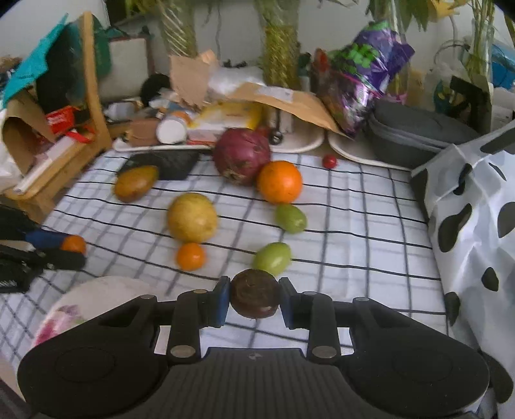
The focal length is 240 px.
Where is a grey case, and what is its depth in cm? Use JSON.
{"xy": [418, 135], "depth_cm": 25.2}
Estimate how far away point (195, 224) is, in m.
0.232
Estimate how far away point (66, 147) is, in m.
0.604
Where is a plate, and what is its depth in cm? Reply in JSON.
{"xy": [97, 297], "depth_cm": 19.8}
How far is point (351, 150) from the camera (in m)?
0.336
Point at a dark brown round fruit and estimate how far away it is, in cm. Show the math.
Location: (255, 298)
Endpoints: (253, 319), (256, 269)
Span in pixels = sqrt((256 - 253)**2 + (319 - 269)**2) = 50 px
True span ~ 2.9 cm
Distance from the camera = focal length * true span / span in pixels = 240 * 2.9 / 50 = 13.9 cm
